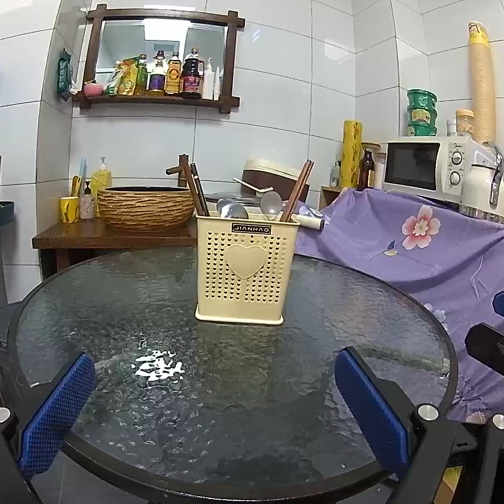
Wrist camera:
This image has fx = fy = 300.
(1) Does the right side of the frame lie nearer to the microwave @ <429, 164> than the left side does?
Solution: yes
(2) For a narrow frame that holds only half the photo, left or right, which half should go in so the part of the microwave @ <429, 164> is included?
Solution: right
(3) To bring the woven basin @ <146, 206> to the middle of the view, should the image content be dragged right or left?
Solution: right
